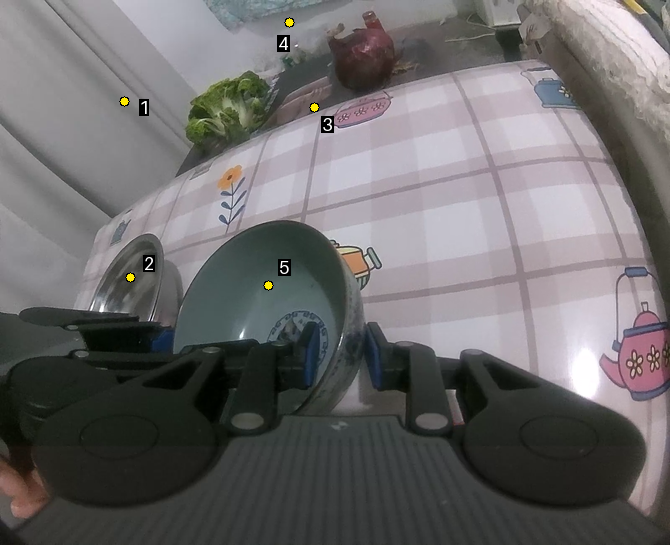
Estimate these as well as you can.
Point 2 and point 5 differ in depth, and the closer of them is point 5.
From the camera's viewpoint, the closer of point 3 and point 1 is point 3.
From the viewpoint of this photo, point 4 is 149 cm away.
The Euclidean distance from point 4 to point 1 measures 105 cm.
